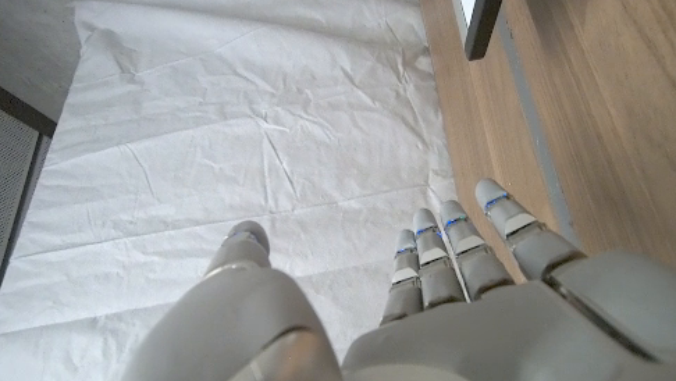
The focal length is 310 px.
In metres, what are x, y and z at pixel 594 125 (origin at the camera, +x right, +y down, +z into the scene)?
(0.167, -0.038, 0.193)

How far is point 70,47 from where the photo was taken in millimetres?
1198

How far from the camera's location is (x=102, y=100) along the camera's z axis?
764 millimetres

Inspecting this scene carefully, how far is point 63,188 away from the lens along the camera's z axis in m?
0.66

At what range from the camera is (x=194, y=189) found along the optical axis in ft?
1.99

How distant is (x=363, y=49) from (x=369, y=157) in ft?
0.76

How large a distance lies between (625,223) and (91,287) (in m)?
0.72

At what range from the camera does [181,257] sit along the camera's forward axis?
0.55 meters

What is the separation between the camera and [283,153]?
23.99 inches

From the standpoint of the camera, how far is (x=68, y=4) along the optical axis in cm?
108.3

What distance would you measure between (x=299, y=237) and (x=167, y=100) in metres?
0.43

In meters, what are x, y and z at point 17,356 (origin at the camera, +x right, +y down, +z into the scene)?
(-0.514, 0.249, 0.512)

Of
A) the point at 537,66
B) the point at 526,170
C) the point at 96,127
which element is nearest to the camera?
the point at 537,66

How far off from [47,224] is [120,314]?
25.0cm

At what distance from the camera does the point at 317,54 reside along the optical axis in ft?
2.25

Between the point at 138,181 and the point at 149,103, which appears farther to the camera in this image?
the point at 149,103

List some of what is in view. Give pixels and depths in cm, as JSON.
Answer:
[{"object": "whiteboard", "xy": [487, 3], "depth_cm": 18.6}]

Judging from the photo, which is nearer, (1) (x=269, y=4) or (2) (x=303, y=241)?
(2) (x=303, y=241)
